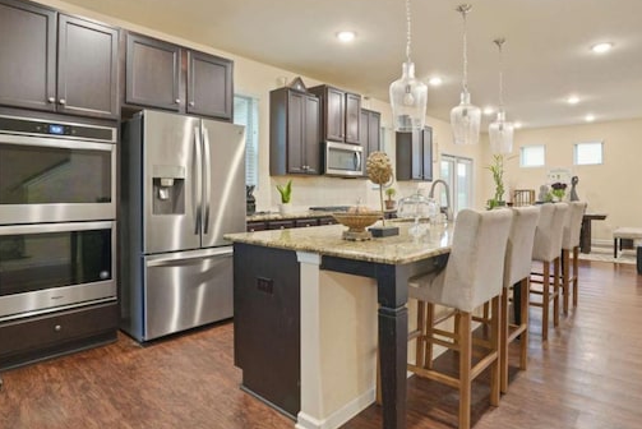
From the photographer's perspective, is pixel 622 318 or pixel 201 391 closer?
pixel 201 391

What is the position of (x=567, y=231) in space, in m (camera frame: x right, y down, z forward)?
(2.30, 0.16, 3.55)

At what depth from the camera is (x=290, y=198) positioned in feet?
15.0

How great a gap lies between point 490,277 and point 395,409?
0.79 metres

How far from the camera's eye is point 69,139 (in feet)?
8.93

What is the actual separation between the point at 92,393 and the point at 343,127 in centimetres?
373

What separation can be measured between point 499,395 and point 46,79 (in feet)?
11.1

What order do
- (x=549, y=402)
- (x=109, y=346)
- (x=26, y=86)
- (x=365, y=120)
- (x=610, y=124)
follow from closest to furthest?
(x=549, y=402) < (x=26, y=86) < (x=109, y=346) < (x=365, y=120) < (x=610, y=124)

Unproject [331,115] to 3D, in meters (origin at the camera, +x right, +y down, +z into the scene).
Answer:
(0.13, -1.23, 4.79)

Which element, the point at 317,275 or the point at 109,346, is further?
the point at 109,346

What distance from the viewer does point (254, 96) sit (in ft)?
14.8

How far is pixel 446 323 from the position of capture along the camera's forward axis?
9.31ft

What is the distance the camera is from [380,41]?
385 centimetres

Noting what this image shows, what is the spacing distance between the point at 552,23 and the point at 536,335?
271 centimetres

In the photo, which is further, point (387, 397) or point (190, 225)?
point (190, 225)

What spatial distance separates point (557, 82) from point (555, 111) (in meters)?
2.22

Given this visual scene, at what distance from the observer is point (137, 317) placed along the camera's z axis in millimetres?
3082

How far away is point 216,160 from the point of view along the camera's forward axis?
331cm

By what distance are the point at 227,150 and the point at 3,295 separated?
1752 mm

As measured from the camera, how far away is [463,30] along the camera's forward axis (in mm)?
3491

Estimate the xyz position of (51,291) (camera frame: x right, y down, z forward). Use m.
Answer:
(-1.76, 0.50, 2.74)

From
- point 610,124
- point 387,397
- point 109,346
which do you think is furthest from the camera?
point 610,124

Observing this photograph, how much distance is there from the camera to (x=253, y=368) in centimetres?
225
